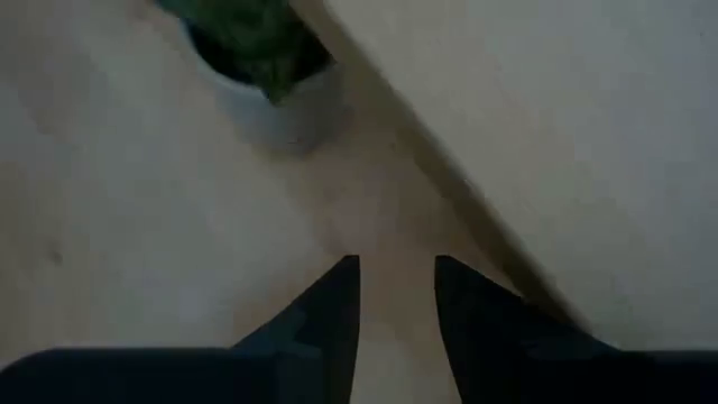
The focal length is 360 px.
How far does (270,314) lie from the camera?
7.84 inches

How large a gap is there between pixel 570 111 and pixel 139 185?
0.687 feet

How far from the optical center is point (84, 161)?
0.20 m

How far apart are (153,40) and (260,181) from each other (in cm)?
10.9

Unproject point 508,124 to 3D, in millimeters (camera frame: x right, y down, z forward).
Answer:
(30, -16, 75)

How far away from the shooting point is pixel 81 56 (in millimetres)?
211

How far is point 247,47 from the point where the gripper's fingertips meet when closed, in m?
0.10

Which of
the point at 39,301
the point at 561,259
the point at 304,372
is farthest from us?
the point at 39,301

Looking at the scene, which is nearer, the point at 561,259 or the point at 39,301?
the point at 561,259

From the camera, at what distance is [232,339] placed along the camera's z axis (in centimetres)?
19.4

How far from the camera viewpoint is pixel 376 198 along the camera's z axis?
22.1cm

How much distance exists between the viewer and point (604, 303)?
0.07 meters

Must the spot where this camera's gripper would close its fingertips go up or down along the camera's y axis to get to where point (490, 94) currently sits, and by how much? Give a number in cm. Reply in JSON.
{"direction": "up", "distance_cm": 4.1}

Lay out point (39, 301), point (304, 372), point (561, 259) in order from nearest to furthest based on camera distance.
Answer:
point (304, 372), point (561, 259), point (39, 301)

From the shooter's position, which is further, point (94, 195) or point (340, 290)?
point (94, 195)

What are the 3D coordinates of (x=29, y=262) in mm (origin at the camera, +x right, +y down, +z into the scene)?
(-171, 31, 186)

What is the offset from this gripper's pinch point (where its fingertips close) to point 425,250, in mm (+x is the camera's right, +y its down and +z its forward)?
(27, 10, 111)

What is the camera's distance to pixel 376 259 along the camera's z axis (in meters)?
0.21

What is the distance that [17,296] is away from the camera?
0.18 m

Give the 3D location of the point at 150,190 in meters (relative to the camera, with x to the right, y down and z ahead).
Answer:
(-0.118, -0.007, 0.202)

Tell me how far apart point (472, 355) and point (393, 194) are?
0.15 metres

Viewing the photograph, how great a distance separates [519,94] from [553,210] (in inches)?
0.98

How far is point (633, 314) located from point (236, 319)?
0.18 m

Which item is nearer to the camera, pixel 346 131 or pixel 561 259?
pixel 561 259

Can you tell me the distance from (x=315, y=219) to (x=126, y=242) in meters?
0.10

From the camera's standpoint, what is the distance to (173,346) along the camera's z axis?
0.19m

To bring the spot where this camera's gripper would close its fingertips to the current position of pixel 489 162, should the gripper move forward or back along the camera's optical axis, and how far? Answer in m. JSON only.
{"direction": "back", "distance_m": 0.036}
